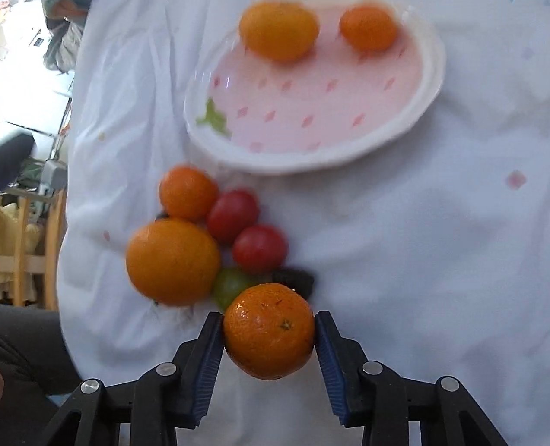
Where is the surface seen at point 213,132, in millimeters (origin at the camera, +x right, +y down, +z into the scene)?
(-45, -68, 185)

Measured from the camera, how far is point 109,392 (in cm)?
6.0

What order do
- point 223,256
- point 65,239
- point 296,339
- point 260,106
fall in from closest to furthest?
1. point 296,339
2. point 223,256
3. point 260,106
4. point 65,239

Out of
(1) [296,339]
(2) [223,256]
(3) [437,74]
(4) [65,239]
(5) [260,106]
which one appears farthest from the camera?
(4) [65,239]

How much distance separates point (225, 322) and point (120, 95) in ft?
1.01

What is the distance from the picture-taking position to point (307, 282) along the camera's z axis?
0.14m

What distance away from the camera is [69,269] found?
23.7 cm

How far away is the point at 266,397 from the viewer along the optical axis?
0.13 metres

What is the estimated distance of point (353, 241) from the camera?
14.0cm

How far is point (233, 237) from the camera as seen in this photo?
167 millimetres

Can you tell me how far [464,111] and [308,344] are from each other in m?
0.16

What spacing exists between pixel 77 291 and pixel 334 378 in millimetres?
277

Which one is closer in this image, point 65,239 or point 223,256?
point 223,256

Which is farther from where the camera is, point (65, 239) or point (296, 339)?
point (65, 239)

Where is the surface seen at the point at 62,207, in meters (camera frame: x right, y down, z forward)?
(-1.107, -0.116, 1.072)

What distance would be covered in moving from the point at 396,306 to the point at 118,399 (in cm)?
12.6

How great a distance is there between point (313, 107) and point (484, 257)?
14.7cm

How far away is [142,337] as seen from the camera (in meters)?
0.17

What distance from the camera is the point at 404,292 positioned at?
11.9 centimetres

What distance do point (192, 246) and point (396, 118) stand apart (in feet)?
0.45

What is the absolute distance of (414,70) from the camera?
0.455 feet

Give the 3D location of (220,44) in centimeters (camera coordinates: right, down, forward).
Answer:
(-5.0, -17.3, 21.0)

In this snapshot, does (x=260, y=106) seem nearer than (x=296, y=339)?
No
